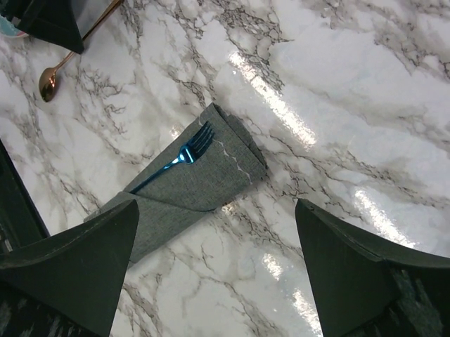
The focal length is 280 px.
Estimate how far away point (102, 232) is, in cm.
10.7
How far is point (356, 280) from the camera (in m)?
0.080
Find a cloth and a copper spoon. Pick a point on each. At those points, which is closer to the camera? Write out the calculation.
Cloth: at (188, 191), depth: about 30.3 cm
Copper spoon: at (47, 80), depth: about 40.1 cm
Depths: 30.3 < 40.1
Answer: cloth
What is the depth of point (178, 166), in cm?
31.3
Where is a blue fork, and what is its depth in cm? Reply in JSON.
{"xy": [194, 149], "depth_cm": 30.5}
